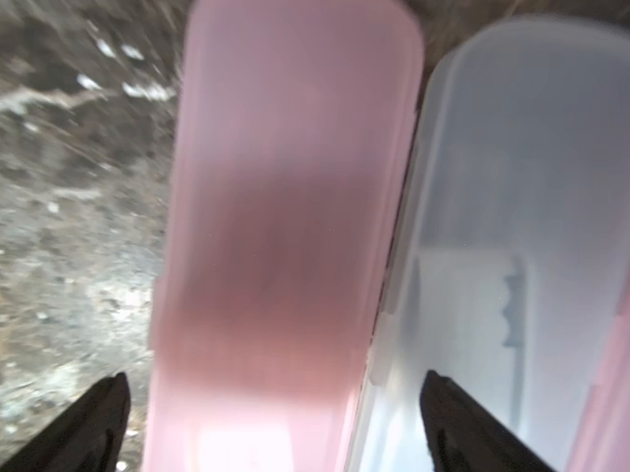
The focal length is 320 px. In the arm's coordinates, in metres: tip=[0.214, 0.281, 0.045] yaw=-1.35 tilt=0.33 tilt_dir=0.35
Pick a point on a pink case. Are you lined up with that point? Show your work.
Pink case: at (305, 55)
Going straight down, the gripper lands at: (276, 330)
Gap right in the picture ~ 0.010 m
Gap up in the picture ~ 0.098 m
Picture right, in the arm's axes = (cos(yaw), sin(yaw)) = (cos(-1.35), sin(-1.35)) = (0.219, -0.976)
Picture up, in the arm's axes = (-sin(yaw), cos(yaw)) = (0.976, 0.219)
Move = gap right * picture right + gap up * picture up = 0.010 * (0.219, -0.976) + 0.098 * (0.976, 0.219) = (0.098, 0.012) m
Target = tip + move = (0.214, 0.281) + (0.098, 0.012) = (0.312, 0.293) m
Distance to move = sqrt(0.098**2 + 0.012**2) = 0.099 m
Lined up (within 0.02 m)? 0.099 >= 0.02, so no
